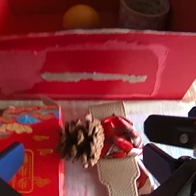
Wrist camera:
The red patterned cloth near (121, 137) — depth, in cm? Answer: ~22.5 cm
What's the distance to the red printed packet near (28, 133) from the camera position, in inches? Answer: ~8.8 in
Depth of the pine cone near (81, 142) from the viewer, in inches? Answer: ~7.8 in
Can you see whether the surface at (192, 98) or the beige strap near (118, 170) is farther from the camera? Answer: the surface at (192, 98)
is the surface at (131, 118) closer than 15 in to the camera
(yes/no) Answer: yes
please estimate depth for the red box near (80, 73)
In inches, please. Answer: ~8.9 in
